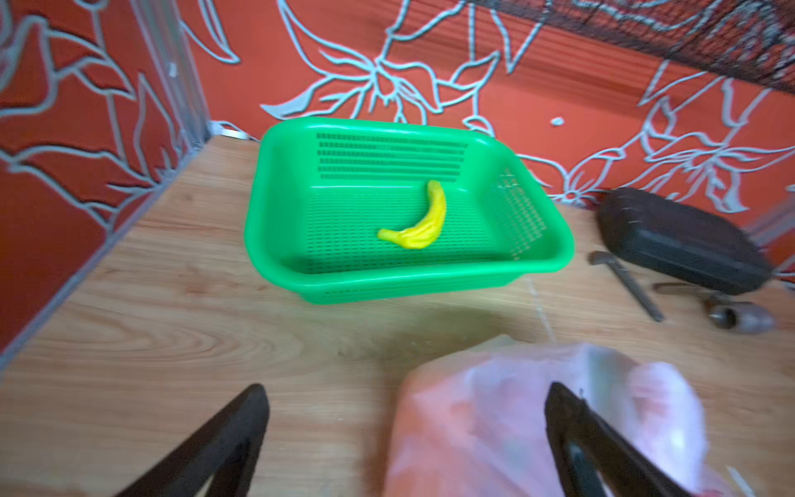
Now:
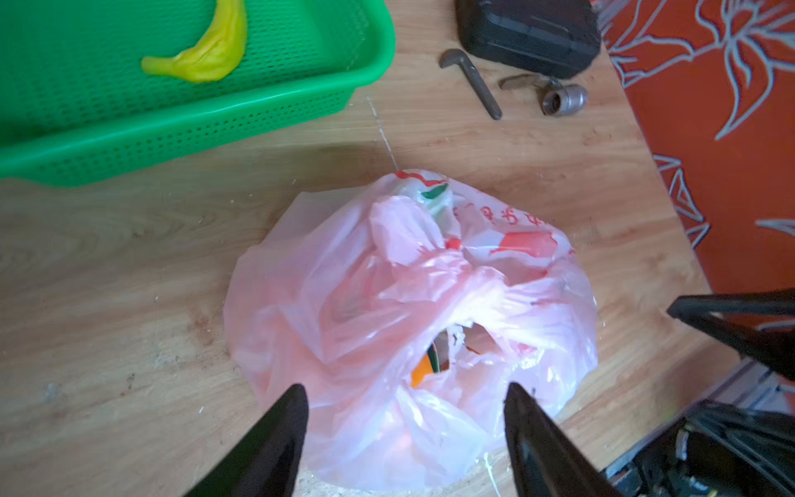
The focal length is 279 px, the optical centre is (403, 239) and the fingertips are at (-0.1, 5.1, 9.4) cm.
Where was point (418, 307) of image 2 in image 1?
out of view
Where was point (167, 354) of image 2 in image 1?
[332, 488]
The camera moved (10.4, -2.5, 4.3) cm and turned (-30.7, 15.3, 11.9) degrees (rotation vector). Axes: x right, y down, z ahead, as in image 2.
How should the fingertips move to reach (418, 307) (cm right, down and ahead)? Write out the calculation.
Same point in image 1: out of view, so can't triangulate
Depth ≈ 15.3 cm
Right of the camera ≈ 0.8 cm
Down from the camera ≈ 3.5 cm
From the fingertips = (right, down, depth) − fingertips = (0.8, 3.5, 15.3) − (-0.1, 5.1, 9.4) = (0.9, -1.6, 5.9) cm
Would closing now pinch that exact spot? no
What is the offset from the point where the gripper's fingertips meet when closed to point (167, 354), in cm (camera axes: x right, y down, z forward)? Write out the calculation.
Same point in image 1: (332, 488)
Lens distortion: small
Corrected for the turn = (332, 488) rotated by (30.7, -15.3, -11.9) degrees = (306, 316)
Shift in x = 306 − 167 = 139 px
Pixels from centre = 306 − 403 = -97 px
Depth = (focal length × move right − pixels from centre × move ahead) / shift = (279 × 10.4 − (-97) × 4.3) / 139 = (2901.6 − (-417.1)) / 139 = 3318.7 / 139 = 23.9 cm
Right of the camera ≈ -20.3 cm
Down from the camera ≈ 9.2 cm
From the fingertips = (right, down, depth) − fingertips = (-20.3, 9.2, 23.9) − (-0.1, 5.1, 9.4) = (-20.2, 4.1, 14.5) cm
Would closing now pinch that exact spot? no
